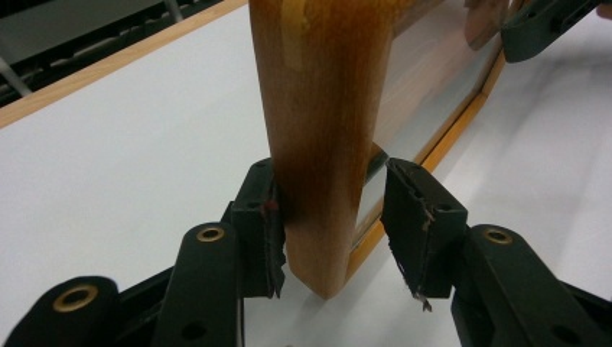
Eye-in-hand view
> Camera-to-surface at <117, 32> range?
1669 millimeters
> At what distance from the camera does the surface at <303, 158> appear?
71 millimeters
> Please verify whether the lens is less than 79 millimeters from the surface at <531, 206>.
no
